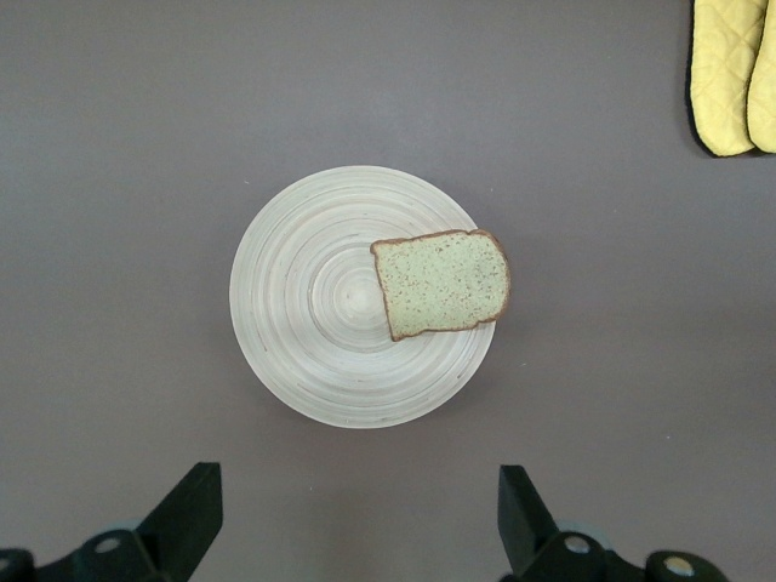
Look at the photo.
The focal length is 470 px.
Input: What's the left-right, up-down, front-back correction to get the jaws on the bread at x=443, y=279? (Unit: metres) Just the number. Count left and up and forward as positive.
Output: -0.065, 0.050, 0.351
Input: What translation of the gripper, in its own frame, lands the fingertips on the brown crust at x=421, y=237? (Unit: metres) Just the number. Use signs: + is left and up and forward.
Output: -0.042, 0.096, 0.356
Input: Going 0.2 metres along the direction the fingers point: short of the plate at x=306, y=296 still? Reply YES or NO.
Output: YES
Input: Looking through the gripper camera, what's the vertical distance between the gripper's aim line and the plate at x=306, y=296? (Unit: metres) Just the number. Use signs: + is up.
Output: 0.028
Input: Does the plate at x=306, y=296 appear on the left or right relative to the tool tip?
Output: left
